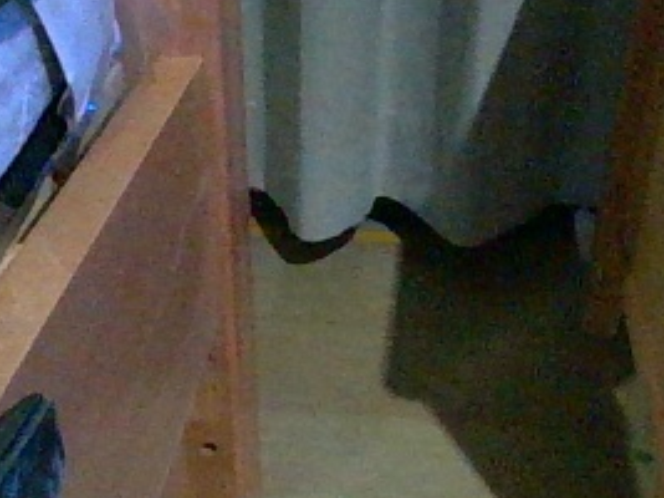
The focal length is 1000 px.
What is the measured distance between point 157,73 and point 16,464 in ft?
1.255

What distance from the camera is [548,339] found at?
3.046 ft

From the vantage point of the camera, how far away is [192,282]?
47.6 centimetres

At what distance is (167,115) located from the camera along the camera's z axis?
1.388 feet

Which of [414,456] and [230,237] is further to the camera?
[414,456]

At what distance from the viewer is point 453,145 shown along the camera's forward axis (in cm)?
94.2

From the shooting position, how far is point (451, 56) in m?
0.900

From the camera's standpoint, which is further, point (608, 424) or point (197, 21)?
point (608, 424)

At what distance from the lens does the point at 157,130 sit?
410mm

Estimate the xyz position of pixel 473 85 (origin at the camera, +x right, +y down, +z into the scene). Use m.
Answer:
(0.129, -0.147, 0.893)

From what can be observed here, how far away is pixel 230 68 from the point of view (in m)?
0.516

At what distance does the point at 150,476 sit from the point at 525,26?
579mm

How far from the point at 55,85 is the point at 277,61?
0.537 metres

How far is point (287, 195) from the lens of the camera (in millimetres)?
957

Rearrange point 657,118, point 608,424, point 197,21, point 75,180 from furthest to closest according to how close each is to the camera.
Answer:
point 608,424
point 657,118
point 197,21
point 75,180

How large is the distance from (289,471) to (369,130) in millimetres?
328

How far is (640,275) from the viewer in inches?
25.94

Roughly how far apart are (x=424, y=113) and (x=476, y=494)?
14.61 inches

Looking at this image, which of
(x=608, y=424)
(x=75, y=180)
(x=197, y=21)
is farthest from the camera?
(x=608, y=424)

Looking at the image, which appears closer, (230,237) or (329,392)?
(230,237)

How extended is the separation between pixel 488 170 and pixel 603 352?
200mm

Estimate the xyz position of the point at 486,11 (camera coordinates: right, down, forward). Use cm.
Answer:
(13.3, -20.4, 84.6)

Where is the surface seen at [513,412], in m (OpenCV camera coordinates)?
(0.155, 0.138, 0.844)
